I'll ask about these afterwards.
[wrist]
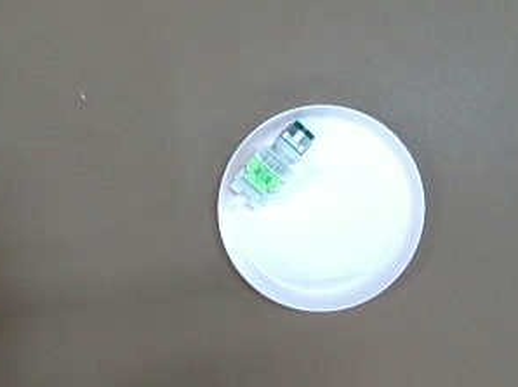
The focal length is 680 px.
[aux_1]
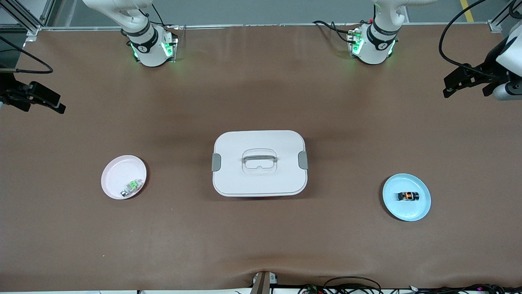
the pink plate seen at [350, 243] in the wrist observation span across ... 18 centimeters
